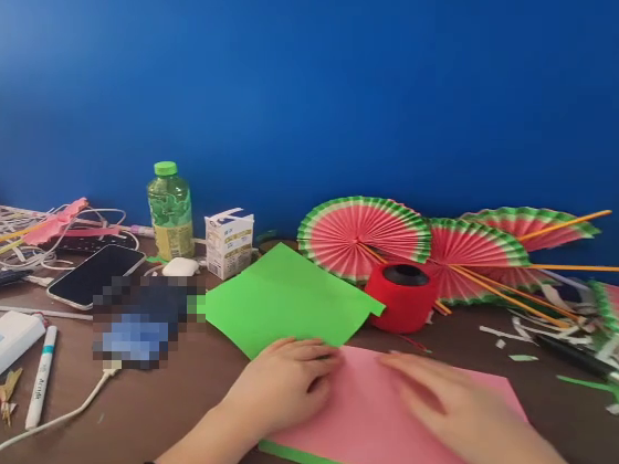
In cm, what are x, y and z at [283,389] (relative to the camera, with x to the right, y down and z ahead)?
(-2.6, 18.0, 33.7)

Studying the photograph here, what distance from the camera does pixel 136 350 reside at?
1.209ft

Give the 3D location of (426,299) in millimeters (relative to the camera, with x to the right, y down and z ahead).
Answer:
(112, 92, 459)

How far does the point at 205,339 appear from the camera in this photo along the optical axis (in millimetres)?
423

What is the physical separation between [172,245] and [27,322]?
23.5 cm

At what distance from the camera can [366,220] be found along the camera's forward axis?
48.7 cm

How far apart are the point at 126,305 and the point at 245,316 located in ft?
0.523

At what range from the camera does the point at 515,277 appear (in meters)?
0.537

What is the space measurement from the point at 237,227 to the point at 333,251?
0.132 m

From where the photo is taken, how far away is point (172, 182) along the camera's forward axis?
1.489 feet

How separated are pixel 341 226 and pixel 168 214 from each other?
0.228 metres

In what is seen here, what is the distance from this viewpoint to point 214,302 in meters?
0.438

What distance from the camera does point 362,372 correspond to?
43.3 centimetres

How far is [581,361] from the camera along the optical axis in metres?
0.483

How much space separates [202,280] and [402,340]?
0.854ft

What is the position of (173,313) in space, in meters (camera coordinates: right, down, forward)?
(-0.175, 0.146, 0.454)

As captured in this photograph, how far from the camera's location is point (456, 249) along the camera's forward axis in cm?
48.7
